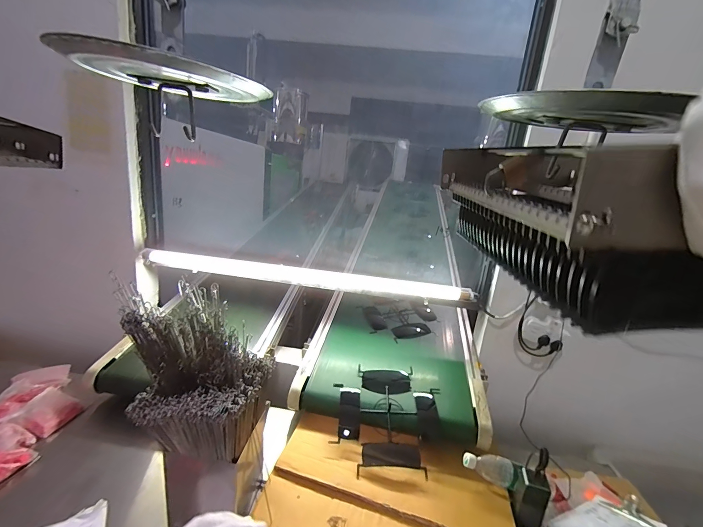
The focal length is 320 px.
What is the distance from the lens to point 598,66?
0.31 metres

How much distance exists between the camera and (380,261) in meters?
2.22

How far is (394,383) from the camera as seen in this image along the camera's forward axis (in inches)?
38.92

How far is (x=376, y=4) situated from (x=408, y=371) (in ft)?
4.01

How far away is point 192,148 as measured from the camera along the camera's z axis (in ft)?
5.61

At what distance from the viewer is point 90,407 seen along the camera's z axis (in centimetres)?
94.1

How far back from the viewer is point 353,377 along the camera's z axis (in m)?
1.01

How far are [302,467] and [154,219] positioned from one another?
0.99 m

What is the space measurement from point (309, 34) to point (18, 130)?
1011mm

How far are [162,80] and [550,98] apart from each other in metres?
0.41

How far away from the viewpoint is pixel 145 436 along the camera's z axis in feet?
3.27

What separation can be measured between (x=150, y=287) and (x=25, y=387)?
45.9cm

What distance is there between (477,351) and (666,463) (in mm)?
696

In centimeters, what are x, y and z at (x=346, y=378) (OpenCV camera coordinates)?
(-1.7, 36.4, 100.3)

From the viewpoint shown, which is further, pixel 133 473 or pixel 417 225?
pixel 417 225

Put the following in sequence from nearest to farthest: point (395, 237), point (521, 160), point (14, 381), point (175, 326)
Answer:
point (521, 160) < point (175, 326) < point (14, 381) < point (395, 237)

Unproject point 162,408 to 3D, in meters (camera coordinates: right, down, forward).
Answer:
(-0.346, 0.266, 0.579)

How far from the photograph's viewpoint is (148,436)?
1003 mm

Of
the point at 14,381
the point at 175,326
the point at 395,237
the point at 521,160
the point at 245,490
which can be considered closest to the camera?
the point at 521,160

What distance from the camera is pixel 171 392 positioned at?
2.025 feet

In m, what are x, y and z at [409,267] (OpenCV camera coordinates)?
(0.402, 0.027, 2.207)

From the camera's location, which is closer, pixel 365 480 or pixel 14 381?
pixel 365 480
